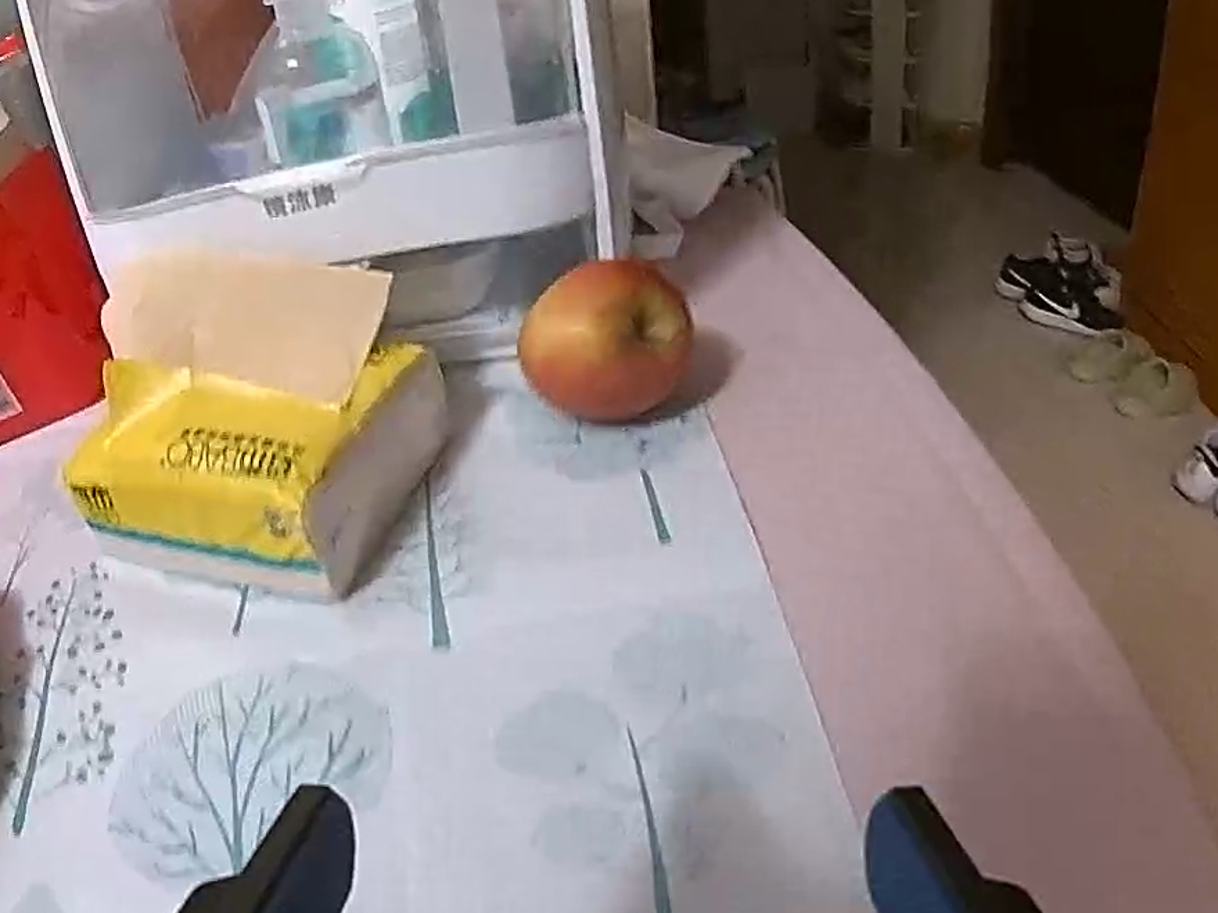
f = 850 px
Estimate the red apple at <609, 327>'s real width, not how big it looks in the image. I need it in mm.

67 mm.

